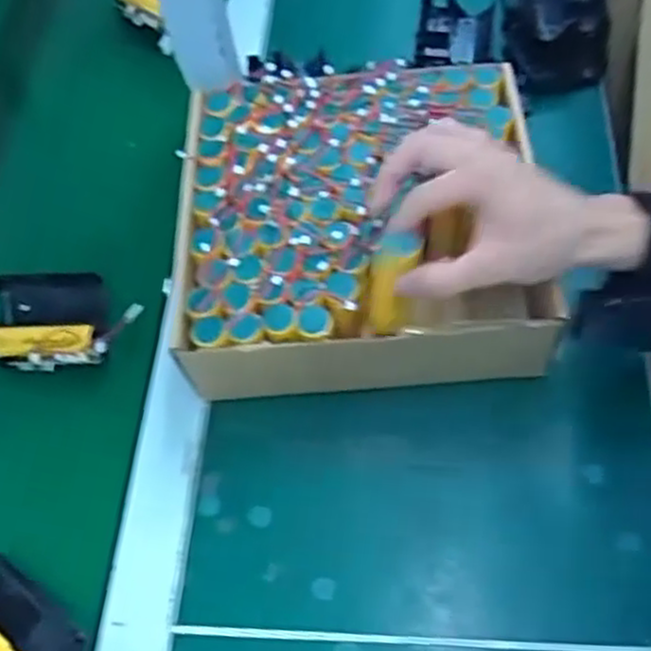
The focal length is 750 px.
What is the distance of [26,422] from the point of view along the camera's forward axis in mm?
980

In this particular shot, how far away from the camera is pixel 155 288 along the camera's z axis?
948mm

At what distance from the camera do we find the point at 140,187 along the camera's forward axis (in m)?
0.86

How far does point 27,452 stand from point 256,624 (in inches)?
25.27

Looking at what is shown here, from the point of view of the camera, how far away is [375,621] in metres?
0.44

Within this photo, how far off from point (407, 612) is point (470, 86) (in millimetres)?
362

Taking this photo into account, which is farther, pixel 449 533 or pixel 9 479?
pixel 9 479

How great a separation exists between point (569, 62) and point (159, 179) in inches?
17.69

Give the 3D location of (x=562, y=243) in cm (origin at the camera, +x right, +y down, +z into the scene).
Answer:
(13.0, -4.5, 40.9)

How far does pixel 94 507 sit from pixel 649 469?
0.77 m

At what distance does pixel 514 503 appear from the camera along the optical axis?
0.47m

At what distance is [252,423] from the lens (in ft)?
1.70

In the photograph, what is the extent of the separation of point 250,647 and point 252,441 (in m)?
0.13

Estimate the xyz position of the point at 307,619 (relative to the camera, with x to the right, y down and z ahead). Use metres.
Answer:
(-0.010, 0.174, 0.443)

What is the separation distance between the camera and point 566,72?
64.0 cm

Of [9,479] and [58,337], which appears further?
[9,479]

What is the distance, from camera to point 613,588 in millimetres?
433

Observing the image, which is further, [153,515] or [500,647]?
[153,515]

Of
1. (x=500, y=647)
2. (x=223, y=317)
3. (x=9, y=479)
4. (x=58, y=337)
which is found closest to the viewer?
(x=500, y=647)

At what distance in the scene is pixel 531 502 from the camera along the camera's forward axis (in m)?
0.47

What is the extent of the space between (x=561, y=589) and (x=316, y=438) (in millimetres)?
178

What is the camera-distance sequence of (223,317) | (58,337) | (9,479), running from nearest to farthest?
(223,317) → (58,337) → (9,479)

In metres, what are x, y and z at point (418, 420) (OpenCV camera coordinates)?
(0.063, 0.064, 0.501)
